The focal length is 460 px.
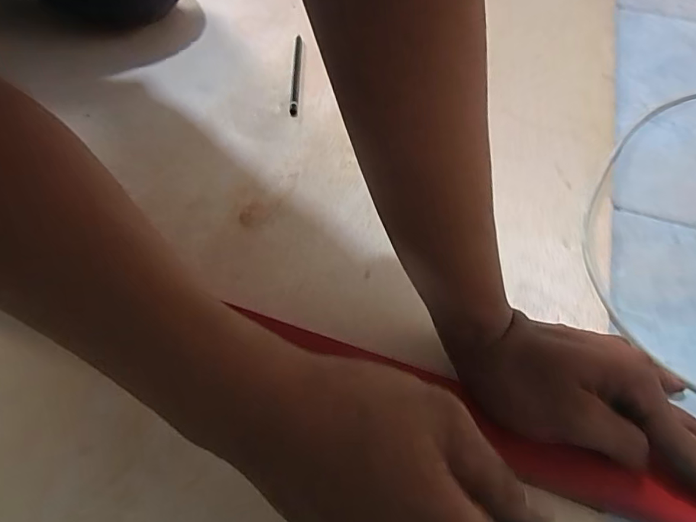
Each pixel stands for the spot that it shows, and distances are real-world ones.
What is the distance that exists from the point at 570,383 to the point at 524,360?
2.6 cm

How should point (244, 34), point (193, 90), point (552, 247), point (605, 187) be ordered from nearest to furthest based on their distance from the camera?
1. point (552, 247)
2. point (605, 187)
3. point (193, 90)
4. point (244, 34)

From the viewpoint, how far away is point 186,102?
1.580ft

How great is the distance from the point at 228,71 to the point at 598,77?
42.5 cm

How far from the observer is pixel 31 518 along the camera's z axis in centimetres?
26.2

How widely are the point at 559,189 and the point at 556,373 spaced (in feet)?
0.767

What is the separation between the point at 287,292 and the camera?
35.1cm

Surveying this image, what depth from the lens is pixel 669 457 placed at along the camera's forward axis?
25.6cm

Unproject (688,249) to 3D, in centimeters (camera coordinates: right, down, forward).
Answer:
(29.5, -1.0, 40.2)

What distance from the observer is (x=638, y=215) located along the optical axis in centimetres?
42.0

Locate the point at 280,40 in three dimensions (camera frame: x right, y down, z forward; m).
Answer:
(-0.080, -0.264, 0.555)

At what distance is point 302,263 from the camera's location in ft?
1.215

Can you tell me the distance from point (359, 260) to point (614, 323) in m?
0.199

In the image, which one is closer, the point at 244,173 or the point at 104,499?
the point at 104,499

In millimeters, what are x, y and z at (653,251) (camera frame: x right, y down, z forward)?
(264, -8, 400)

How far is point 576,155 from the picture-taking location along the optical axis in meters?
0.452

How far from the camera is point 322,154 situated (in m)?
0.443

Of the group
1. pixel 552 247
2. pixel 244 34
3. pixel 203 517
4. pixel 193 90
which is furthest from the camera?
pixel 244 34

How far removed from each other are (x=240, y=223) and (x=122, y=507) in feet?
0.715

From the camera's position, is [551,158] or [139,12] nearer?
[551,158]

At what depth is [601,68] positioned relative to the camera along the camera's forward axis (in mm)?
549

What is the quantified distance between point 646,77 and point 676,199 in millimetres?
218

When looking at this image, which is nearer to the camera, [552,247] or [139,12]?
[552,247]
